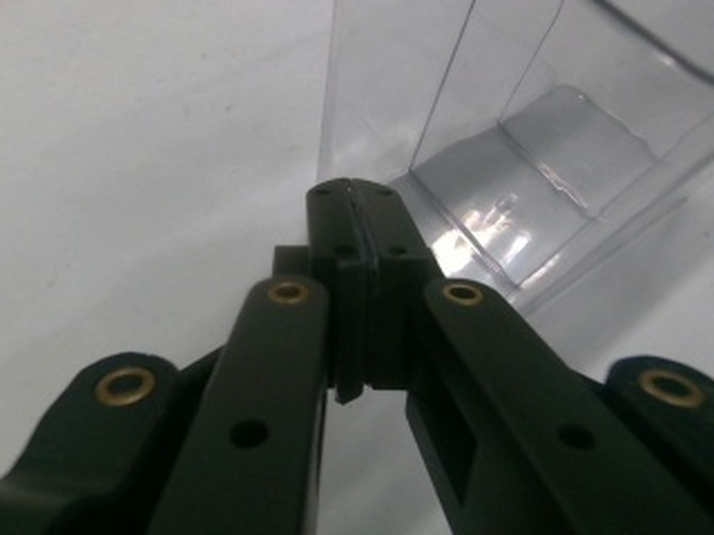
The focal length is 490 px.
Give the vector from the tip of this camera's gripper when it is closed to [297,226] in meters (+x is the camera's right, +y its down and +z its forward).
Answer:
(-0.014, -0.008, 0.040)

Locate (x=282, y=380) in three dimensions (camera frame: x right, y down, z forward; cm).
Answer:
(-1.0, 1.5, 6.2)

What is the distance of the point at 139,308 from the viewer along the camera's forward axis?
12.8 cm

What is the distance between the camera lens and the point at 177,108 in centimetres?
16.3

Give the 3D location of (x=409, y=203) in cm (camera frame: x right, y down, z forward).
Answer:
(1.6, -2.0, 15.8)

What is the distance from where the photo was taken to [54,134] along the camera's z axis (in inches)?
5.92

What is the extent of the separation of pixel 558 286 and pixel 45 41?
0.650 feet

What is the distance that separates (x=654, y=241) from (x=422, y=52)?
4.29 inches

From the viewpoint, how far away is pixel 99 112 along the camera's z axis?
0.516 ft

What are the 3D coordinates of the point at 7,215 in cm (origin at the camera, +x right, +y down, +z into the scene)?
(-10.4, -1.6, 13.5)

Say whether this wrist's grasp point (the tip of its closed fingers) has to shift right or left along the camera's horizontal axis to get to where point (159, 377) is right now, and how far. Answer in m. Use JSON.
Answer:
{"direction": "left", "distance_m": 0.022}

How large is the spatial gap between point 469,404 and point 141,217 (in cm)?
11.4

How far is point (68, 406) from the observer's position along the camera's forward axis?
0.189 ft

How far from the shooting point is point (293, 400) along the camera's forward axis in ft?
0.195

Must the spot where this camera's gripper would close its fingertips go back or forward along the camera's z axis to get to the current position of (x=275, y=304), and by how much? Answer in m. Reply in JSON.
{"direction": "back", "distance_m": 0.030}

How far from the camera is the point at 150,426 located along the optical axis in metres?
0.056

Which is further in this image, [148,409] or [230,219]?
[230,219]

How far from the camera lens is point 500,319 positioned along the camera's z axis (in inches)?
3.07

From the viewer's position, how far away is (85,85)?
0.162m

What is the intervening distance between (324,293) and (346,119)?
107mm

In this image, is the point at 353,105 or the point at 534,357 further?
the point at 353,105

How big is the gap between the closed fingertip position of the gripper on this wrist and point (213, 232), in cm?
5.2

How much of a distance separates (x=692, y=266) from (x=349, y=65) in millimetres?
136

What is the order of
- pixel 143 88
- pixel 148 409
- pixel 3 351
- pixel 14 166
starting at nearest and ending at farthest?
pixel 148 409, pixel 3 351, pixel 14 166, pixel 143 88

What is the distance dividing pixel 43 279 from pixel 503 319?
0.121m

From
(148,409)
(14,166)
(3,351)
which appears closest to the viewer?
(148,409)

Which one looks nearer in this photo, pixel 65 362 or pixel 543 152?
pixel 65 362
